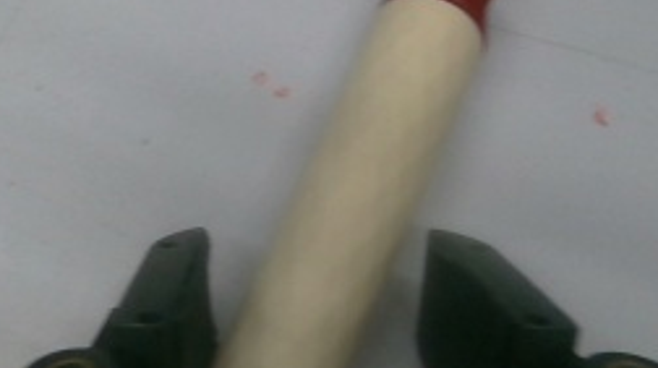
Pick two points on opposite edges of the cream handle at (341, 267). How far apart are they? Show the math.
True size ≈ 1.8 cm
Edge pixels: (277, 239), (380, 284)
Apparent size = √((380 - 277)² + (284 - 239)²) = 112 px
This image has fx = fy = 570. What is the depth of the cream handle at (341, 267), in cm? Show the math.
Distance from the camera = focal length · true size / apparent size = 570 · 1.8 / 112 = 9.2 cm
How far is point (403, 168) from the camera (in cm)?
10.7
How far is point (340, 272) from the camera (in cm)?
9.2
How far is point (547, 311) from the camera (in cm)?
7.3
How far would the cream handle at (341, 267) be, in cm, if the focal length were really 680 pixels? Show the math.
Distance from the camera = focal length · true size / apparent size = 680 · 1.8 / 112 = 10.9 cm
